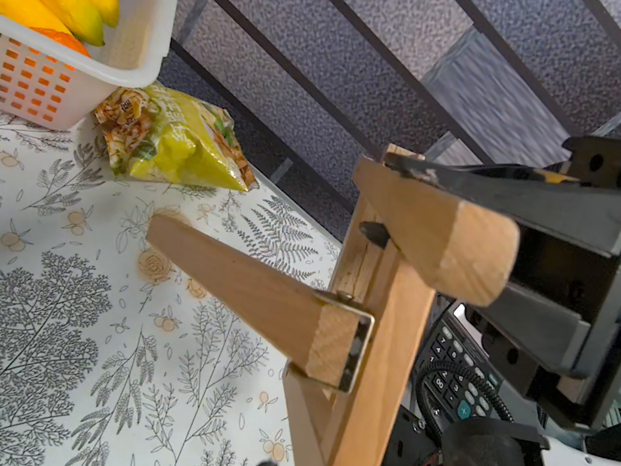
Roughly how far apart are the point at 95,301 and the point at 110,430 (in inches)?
3.47

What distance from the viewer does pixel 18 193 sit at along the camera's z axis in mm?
358

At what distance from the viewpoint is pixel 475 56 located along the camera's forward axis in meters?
0.47

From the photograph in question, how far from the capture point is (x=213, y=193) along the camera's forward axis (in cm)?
48.4

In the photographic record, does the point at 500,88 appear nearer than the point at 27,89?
No

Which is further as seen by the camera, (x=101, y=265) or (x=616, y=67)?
(x=616, y=67)

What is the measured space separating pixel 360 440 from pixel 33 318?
28.2 centimetres

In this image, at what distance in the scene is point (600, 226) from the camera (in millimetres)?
133

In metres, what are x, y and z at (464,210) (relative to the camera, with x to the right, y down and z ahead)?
(0.032, -0.004, 0.088)

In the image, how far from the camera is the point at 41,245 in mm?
348

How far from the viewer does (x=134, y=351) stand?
0.35 meters

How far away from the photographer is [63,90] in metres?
0.35

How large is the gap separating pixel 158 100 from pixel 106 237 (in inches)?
5.20

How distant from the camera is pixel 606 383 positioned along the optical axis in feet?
0.48

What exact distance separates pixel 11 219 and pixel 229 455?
0.23 m

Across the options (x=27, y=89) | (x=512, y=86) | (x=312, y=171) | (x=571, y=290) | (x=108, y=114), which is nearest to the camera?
(x=571, y=290)

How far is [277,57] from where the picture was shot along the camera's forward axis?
0.53 metres

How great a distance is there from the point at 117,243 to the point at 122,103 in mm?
127

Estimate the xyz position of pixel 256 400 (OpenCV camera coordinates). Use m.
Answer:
(-0.043, 0.132, 0.384)

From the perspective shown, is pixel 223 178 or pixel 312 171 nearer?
pixel 223 178

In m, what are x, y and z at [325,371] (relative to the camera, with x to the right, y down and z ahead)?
(0.005, 0.035, 0.120)

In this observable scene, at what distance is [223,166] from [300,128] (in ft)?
0.55

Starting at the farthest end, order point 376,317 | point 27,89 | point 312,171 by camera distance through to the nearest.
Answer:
point 312,171
point 27,89
point 376,317
